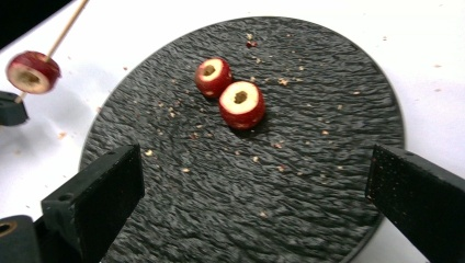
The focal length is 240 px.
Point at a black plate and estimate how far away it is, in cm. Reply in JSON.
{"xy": [278, 209], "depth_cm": 12.7}
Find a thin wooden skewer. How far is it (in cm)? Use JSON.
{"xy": [20, 98], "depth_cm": 19.7}
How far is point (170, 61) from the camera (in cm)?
21.2
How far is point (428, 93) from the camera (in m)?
0.151
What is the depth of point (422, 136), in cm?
13.9
